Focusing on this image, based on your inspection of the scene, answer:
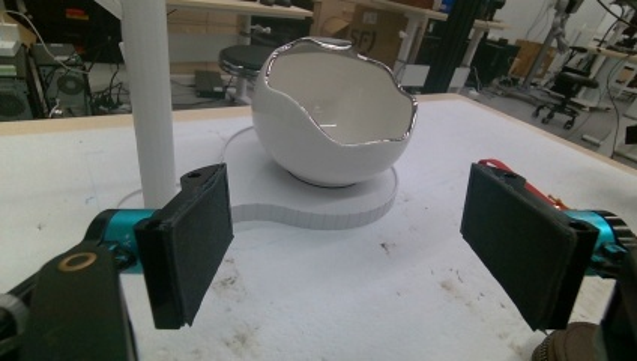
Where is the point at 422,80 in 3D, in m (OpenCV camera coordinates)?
(0.761, -0.732, 2.381)

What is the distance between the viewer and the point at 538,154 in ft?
1.618

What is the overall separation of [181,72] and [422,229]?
96.52 inches

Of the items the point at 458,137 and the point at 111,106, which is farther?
the point at 111,106

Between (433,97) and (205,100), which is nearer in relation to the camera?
(433,97)

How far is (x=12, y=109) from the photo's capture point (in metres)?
1.079

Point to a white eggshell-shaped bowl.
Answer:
[335, 119]

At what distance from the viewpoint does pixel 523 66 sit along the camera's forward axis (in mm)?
4022

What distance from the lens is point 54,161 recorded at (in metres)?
0.263

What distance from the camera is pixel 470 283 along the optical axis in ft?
0.771

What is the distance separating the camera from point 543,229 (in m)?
0.071

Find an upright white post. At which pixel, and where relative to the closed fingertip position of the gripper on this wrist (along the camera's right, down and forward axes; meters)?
(149, 97), offset (-0.101, -0.052, 0.061)

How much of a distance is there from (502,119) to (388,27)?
220.9 centimetres

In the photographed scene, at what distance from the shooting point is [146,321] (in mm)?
168

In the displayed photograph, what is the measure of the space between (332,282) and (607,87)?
409.6 cm

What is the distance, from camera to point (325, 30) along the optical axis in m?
2.644

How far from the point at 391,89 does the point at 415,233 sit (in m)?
0.132

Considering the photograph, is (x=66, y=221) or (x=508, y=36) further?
(x=508, y=36)

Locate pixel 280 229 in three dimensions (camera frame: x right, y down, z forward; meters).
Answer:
(-0.029, 0.037, 0.246)
